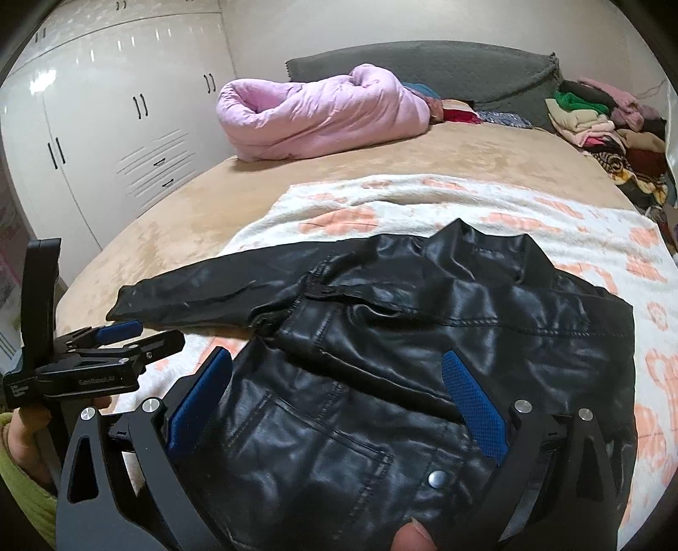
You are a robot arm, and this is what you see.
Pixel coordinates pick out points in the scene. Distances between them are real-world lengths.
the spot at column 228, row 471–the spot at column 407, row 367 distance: 18.9 centimeters
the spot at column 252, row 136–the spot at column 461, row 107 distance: 130.3 centimeters
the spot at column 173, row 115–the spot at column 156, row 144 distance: 30.5 centimeters
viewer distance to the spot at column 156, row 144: 149.5 centimeters
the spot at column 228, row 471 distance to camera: 16.9 centimeters
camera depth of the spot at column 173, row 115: 152.7 centimeters
